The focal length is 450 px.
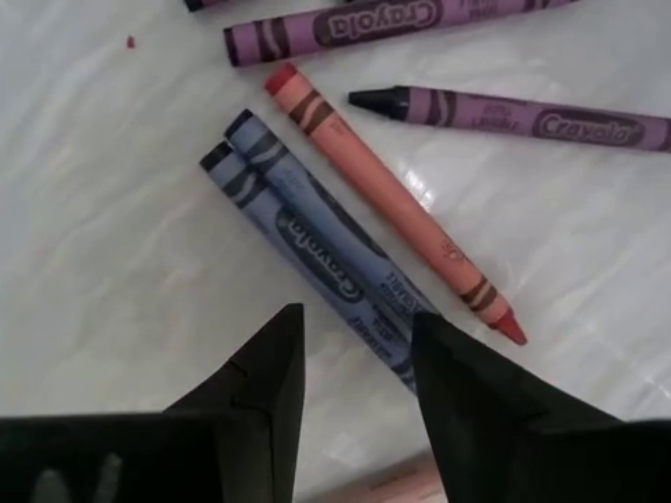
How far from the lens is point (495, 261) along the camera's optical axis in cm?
14.2

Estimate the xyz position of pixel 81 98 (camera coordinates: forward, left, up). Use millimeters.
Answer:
(110, 63, 38)

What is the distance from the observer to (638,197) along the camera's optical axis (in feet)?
0.496

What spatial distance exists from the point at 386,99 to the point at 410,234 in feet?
0.116

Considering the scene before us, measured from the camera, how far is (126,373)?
12.1cm

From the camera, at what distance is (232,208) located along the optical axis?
12.1cm

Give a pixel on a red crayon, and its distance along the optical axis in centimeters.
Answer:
(393, 200), 12.0 centimeters

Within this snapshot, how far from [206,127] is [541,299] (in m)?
0.115

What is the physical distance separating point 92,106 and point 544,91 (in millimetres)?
126

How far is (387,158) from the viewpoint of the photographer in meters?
0.129

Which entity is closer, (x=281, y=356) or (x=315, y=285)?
(x=281, y=356)

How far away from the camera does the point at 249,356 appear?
76 millimetres

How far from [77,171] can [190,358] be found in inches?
2.26

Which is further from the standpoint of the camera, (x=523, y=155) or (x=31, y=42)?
(x=523, y=155)

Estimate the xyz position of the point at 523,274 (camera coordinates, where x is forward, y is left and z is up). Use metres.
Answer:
(0.145, -0.059, -0.007)

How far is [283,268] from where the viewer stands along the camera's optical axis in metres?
0.125

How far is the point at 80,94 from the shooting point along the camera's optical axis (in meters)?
0.110
